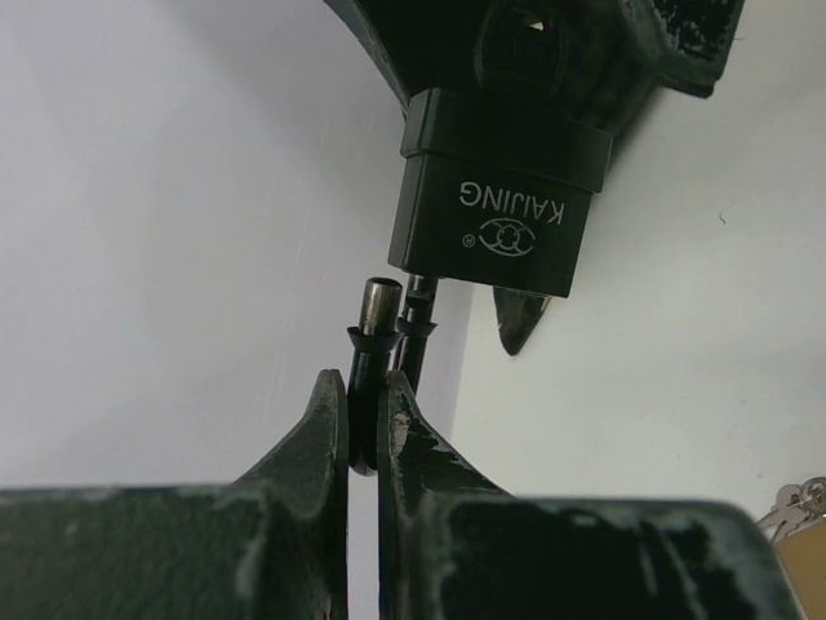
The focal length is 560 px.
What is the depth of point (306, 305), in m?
0.724
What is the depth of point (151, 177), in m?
0.696
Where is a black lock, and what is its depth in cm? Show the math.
Location: (505, 168)
Edges: (404, 176), (587, 206)
Span in the image = √((587 − 404)² + (206 − 176)²) = 185 px
Physical span ≈ 5.1 cm
Distance = focal length × physical span / span in the image = 560 × 5.1 / 185 = 15.4 cm
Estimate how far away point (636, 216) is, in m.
0.457
